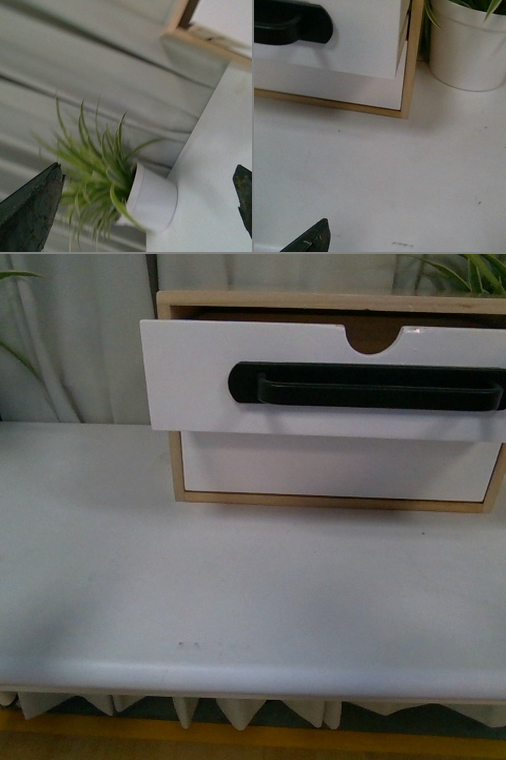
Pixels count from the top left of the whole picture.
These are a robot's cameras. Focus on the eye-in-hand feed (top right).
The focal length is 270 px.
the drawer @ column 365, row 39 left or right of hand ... Left
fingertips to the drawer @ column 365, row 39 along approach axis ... 16.1 cm
